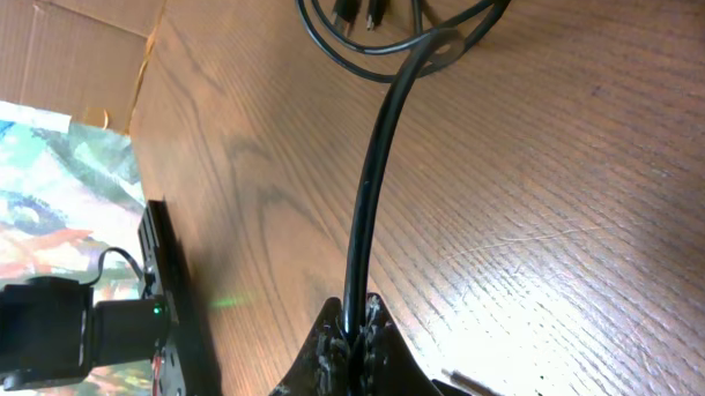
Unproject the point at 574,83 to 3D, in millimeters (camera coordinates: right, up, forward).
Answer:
(89, 46, 151)

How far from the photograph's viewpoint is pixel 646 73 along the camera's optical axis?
0.440 feet

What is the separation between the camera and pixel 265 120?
0.34m

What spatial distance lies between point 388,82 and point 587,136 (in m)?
0.12

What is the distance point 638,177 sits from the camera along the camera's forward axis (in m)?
0.13

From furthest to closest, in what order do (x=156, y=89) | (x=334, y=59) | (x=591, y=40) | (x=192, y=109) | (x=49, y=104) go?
(x=49, y=104)
(x=156, y=89)
(x=192, y=109)
(x=334, y=59)
(x=591, y=40)

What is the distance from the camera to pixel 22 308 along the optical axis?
30.9cm

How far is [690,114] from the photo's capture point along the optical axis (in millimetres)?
124

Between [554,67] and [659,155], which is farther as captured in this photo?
[554,67]

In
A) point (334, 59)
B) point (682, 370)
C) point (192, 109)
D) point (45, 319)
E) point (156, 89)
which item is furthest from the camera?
point (156, 89)

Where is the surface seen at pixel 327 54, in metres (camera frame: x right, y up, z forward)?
(-0.018, 0.104, 0.271)

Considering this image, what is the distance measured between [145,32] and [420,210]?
0.77m

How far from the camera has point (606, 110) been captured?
0.14 metres

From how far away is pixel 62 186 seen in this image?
80.3cm

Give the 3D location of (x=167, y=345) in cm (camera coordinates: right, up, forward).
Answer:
(-18.7, -14.9, 37.2)

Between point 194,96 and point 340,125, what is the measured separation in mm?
324

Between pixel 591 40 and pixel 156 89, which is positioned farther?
pixel 156 89

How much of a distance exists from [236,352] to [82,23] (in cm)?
70.2

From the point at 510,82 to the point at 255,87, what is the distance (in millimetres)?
260

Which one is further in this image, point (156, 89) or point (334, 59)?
point (156, 89)

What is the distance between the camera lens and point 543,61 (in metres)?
0.16

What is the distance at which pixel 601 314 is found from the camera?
13.6 cm

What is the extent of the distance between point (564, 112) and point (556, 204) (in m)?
0.04
